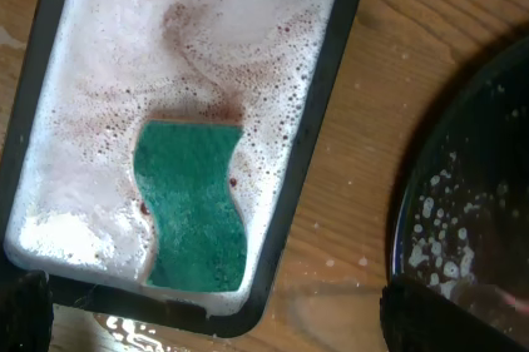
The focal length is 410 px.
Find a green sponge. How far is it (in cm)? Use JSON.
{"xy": [184, 149], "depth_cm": 27.2}
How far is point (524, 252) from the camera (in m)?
0.33
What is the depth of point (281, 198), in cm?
28.9
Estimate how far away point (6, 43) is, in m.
0.27
